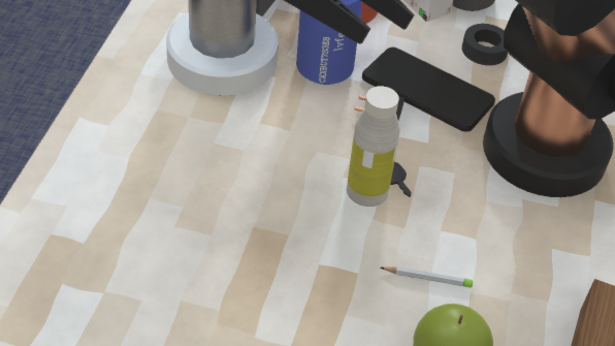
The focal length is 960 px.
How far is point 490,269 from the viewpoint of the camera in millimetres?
919

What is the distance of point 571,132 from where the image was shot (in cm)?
95.3

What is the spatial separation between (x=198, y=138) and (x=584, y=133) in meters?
0.395

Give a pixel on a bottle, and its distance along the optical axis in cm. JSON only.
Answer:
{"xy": [374, 148], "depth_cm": 90.2}

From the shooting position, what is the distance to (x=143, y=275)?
0.888 m

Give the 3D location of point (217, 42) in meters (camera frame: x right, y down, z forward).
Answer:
(-0.097, -0.139, 1.032)

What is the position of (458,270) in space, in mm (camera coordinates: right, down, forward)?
(144, 92, 916)

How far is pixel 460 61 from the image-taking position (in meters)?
1.125

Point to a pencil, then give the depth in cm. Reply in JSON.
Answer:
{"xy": [430, 276], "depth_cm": 90.0}

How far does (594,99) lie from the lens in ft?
2.903

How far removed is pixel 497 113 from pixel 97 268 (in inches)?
17.36

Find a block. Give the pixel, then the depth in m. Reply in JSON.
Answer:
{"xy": [599, 336], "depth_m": 0.818}

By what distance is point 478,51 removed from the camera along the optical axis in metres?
1.112

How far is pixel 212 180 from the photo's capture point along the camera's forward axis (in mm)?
973

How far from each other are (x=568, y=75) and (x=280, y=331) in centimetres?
34.9

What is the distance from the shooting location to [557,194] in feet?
3.212

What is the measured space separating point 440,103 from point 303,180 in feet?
0.621
